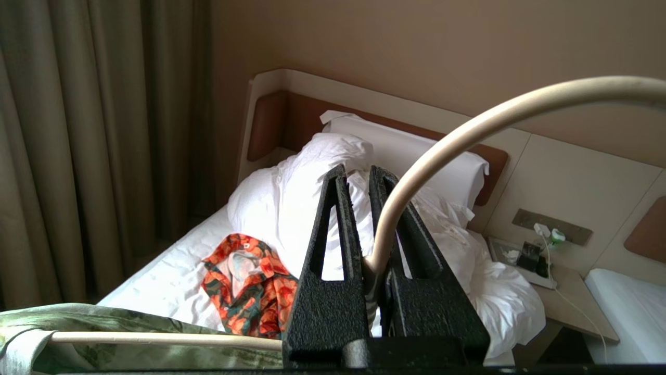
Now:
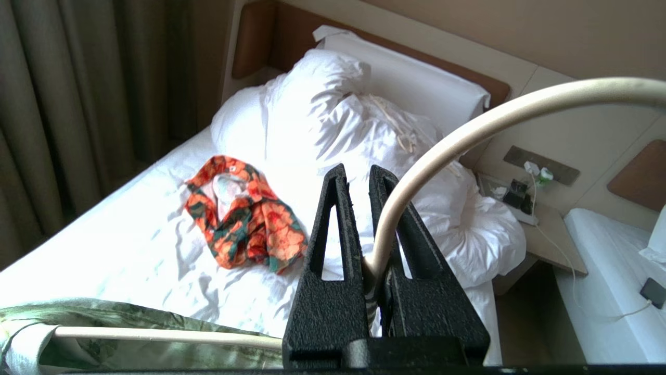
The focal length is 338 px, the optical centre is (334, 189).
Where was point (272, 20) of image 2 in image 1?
[284, 108]
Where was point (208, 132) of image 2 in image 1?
[225, 211]
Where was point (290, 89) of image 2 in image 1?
[299, 169]
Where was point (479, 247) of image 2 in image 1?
[492, 314]
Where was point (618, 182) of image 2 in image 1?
[634, 239]
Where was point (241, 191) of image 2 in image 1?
[254, 268]
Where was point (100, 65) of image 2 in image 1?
[131, 154]
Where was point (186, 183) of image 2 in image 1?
[203, 261]
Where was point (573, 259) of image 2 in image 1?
[601, 324]
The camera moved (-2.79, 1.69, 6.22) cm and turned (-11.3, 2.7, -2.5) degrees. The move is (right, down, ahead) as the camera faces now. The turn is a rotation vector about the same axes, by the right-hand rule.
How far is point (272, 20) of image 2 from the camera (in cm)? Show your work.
Match in image 1: (284, 108)
Lens distortion: small
Corrected for the turn = (284, 108) rotated by (11.3, -2.7, 2.5) degrees = (269, 29)
Disparity in y = 29 - 20 = 9 px, too small to triangulate
Depth ≈ 144.7 cm
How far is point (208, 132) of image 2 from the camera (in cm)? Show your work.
Match in image 1: (225, 211)
Lens distortion: small
Corrected for the turn = (225, 211) rotated by (11.3, -2.7, 2.5) degrees = (207, 139)
Disparity in y = 139 - 132 = 7 px, too small to triangulate
Depth ≈ 127.0 cm
